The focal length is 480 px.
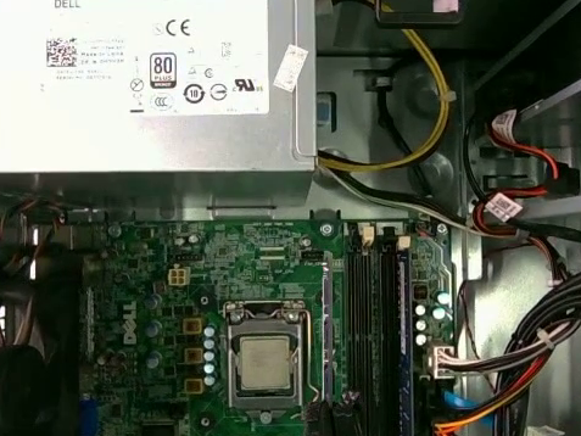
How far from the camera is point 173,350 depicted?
0.984 feet

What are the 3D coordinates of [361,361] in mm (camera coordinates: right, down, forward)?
(44, 88, 294)

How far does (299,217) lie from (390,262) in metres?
0.065

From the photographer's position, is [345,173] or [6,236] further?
[345,173]

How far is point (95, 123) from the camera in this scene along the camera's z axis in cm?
16.4

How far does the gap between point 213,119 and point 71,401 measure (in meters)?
0.173

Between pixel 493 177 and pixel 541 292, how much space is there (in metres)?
0.086

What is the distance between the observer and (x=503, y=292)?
1.044 feet

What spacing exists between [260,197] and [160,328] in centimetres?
10.9

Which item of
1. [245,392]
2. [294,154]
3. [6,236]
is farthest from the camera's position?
[245,392]

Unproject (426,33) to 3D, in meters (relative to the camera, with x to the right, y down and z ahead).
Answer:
(0.080, -0.108, 0.284)

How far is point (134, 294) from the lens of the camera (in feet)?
0.991

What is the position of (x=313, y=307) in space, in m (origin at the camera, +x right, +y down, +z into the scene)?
(0.015, 0.056, 0.302)

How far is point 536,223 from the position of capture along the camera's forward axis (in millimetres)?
239

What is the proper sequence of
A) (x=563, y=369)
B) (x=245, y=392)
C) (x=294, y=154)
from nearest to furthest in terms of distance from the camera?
(x=294, y=154) < (x=245, y=392) < (x=563, y=369)

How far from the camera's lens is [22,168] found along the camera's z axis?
0.163 meters

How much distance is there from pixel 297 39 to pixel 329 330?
0.610 feet

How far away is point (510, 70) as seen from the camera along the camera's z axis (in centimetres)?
26.1

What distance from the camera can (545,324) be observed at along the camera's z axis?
25.0 centimetres

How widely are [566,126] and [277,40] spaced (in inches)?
7.02

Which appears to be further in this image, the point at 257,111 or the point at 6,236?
the point at 6,236

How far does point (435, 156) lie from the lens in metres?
0.319

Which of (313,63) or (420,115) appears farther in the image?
(420,115)
